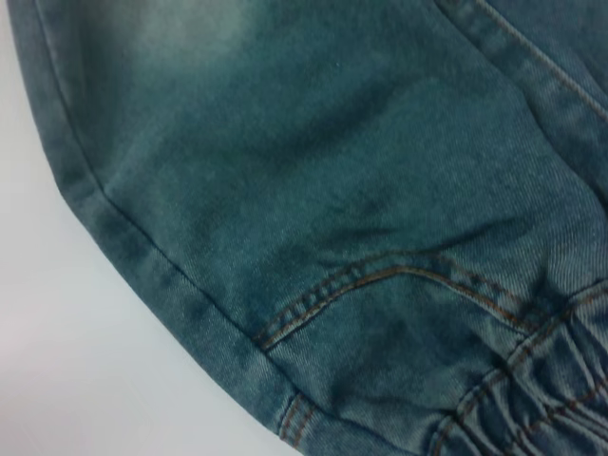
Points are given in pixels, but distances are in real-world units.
**Can you measure pixel (32,38) to pixel (108,343)? Reply in plain English.**
Estimated: 7.3 inches.

**What's the camera depth reading for pixel (108,343)? Reply in plain English.**
I'd say 10.4 inches.

**I'd like the distance from the camera to pixel (248,132). Reply in plain English.**
About 10.7 inches from the camera.

